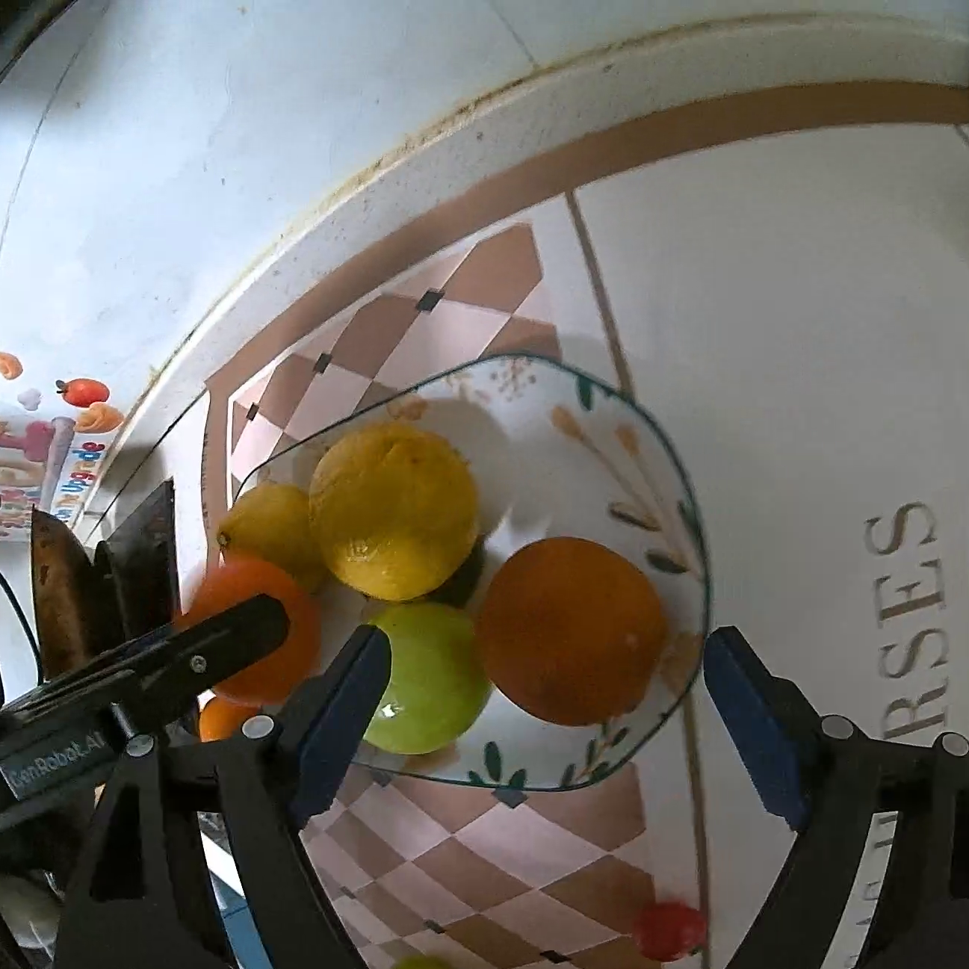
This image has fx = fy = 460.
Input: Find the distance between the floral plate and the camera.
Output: Its depth is about 167 mm.
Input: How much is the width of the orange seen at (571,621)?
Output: roughly 52 mm
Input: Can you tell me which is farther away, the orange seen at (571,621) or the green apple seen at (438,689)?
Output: the green apple
